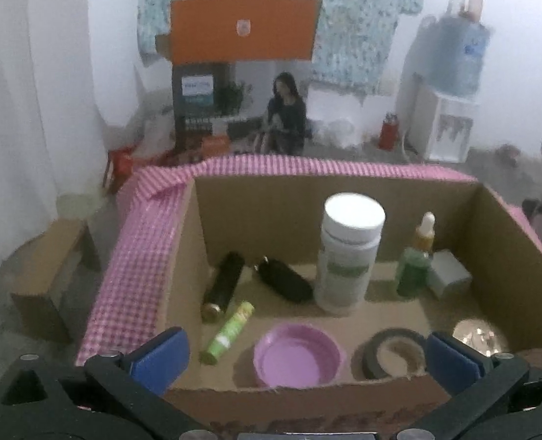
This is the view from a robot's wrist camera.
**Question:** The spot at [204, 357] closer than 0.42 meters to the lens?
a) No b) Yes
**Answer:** b

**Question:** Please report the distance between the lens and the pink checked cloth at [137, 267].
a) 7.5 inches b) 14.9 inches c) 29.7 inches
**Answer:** b

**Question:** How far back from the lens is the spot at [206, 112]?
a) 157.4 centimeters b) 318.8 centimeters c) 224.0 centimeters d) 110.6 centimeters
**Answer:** d

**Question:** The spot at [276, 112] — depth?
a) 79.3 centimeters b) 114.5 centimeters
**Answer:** b

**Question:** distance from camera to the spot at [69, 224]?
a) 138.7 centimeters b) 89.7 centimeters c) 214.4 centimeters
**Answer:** b

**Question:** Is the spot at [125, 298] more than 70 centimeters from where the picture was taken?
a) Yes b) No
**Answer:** b

